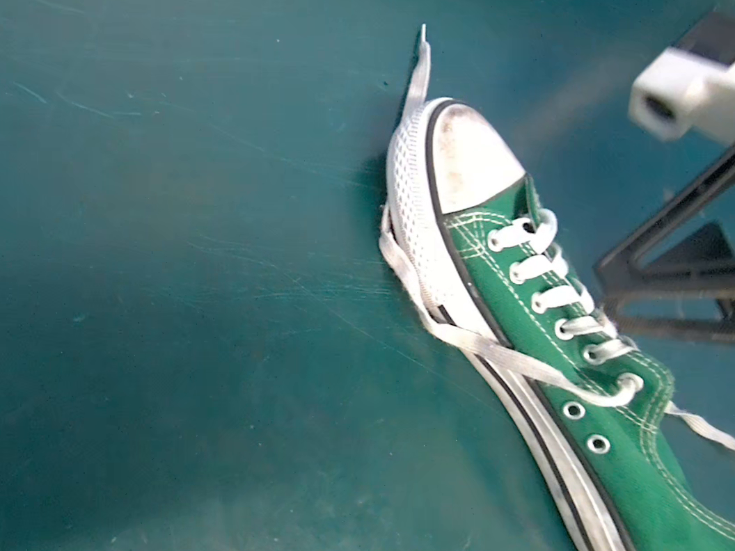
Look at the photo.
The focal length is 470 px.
Question: depth from camera for the spot at (388, 466)
(in millimeters) Answer in JSON.
Answer: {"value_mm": 210}

Question: depth from camera for the spot at (411, 156)
(in millimeters) Answer in JSON.
Answer: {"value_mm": 236}

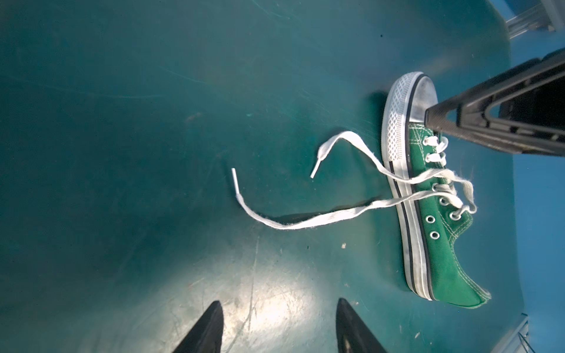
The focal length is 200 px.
Question: depth from camera for the spot at (73, 303)
(in millimeters) Answer in JSON.
Answer: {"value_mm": 104}

Question: depth from camera for the spot at (451, 182)
(in millimeters) Answer in JSON.
Answer: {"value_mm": 220}

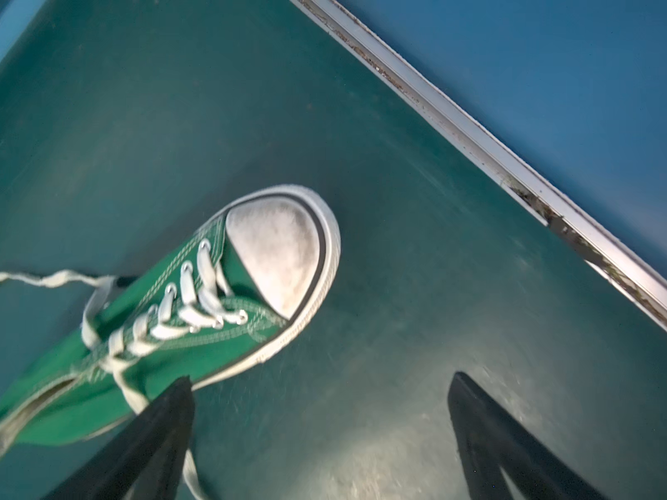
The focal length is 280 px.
Question: depth from camera for the spot at (89, 470)
(in millimeters) Answer in JSON.
Answer: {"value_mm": 60}

Question: depth from camera for the spot at (110, 359)
(in millimeters) Answer in JSON.
Answer: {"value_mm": 160}

